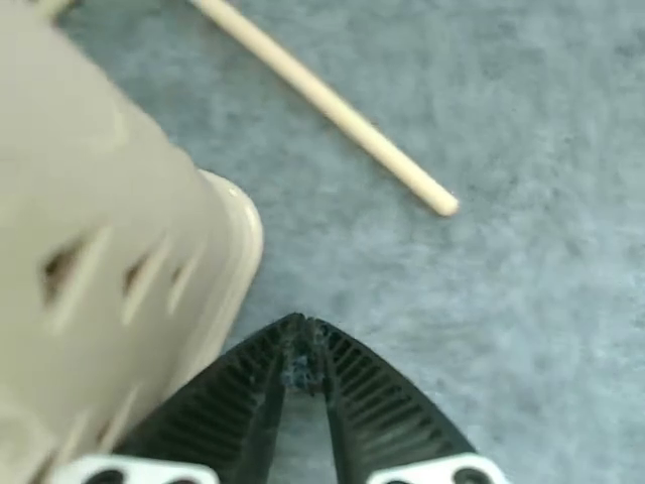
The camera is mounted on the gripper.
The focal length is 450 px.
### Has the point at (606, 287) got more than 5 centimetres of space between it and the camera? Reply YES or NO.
YES

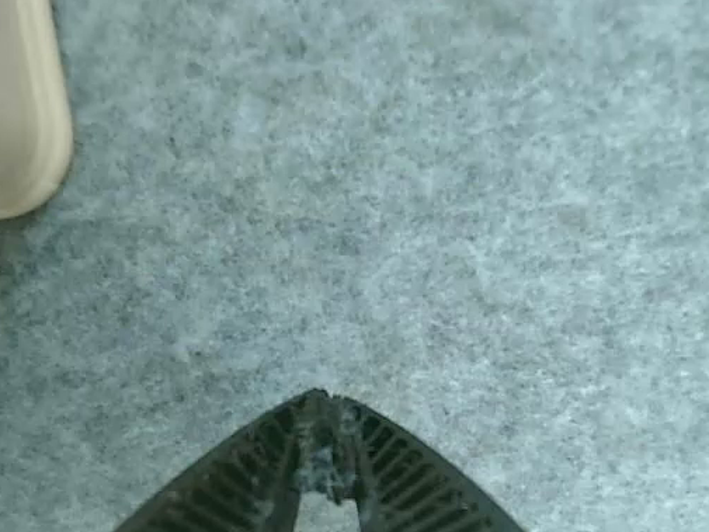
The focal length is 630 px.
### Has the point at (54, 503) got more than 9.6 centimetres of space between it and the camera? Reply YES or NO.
YES

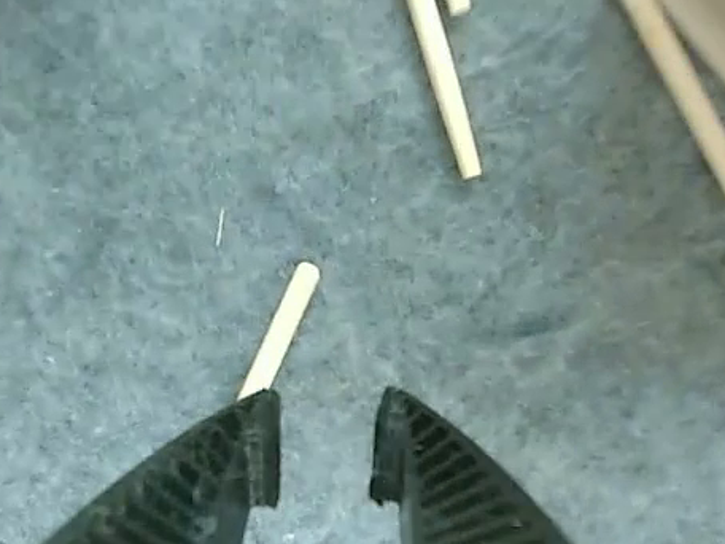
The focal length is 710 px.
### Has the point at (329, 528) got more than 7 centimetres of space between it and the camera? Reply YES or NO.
YES

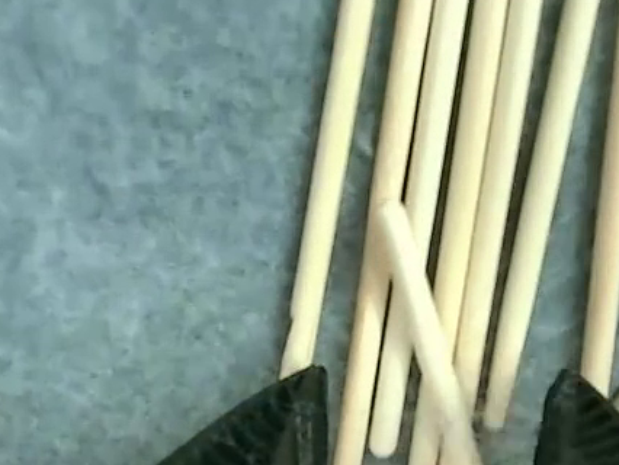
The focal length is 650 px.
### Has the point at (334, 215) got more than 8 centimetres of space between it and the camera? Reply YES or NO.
YES

